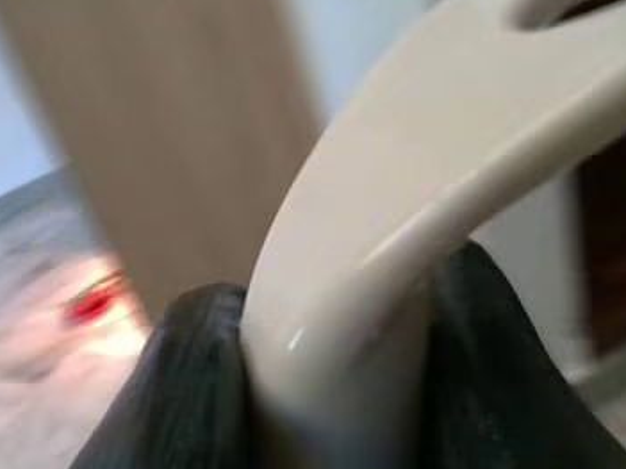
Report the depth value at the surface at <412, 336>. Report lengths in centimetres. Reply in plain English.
Measured from the camera, the surface at <412, 336> is 6.6 centimetres away.

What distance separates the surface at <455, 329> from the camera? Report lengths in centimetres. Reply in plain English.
Measured from the camera, the surface at <455, 329> is 7.1 centimetres away.

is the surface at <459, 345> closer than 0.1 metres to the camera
Yes.

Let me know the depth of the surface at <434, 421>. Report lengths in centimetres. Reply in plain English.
From the viewpoint of this photo, the surface at <434, 421> is 6.8 centimetres away.

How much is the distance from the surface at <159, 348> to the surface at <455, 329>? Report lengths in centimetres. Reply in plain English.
The estimated distance from the surface at <455, 329> to the surface at <159, 348> is 3.0 centimetres.

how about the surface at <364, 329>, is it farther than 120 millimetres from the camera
No.

